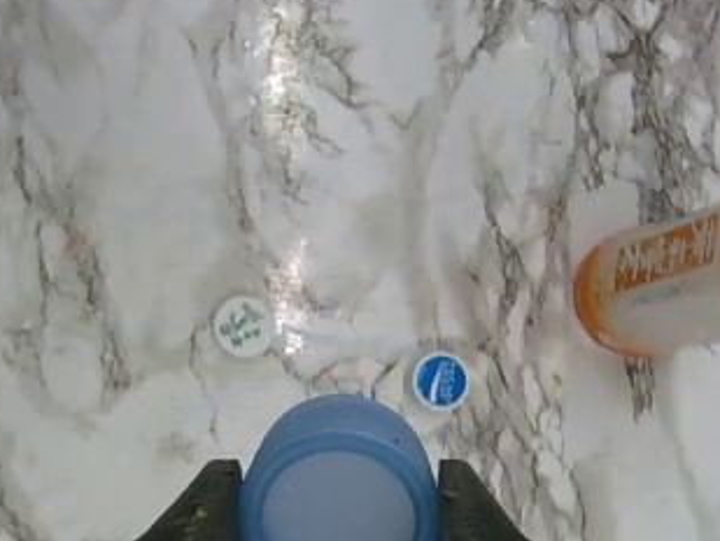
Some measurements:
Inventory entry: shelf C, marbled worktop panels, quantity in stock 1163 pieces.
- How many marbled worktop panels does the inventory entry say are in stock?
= 1163 pieces
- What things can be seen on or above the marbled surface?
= Two small round caps, a bottle, a blue round object and dark gripper fingers
- Who is nearer to the camera, point (525, 185) or the point seen at (339, 497)?
= point seen at (339, 497)
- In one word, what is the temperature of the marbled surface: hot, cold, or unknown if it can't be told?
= Unknown
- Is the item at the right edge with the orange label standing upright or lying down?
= It is lying on its side.
